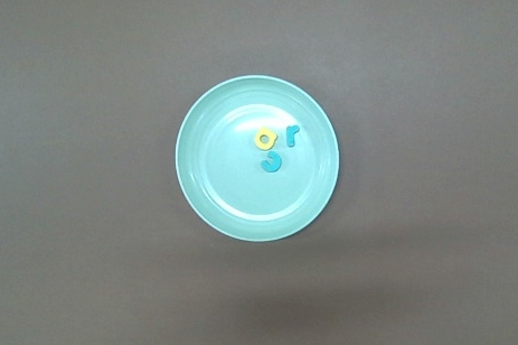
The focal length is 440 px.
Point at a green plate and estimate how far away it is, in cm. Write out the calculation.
Position in the image: (255, 192)
Endpoints: (198, 99), (315, 217)
Apparent span = √((315 − 198)² + (217 − 99)²) = 166 px
Actual span ≈ 19.7 cm
Distance = focal length × actual span / apparent span = 440 × 19.7 / 166 = 52.2 cm
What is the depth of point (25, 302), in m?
0.59
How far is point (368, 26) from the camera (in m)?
0.51
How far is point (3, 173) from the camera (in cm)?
56.1
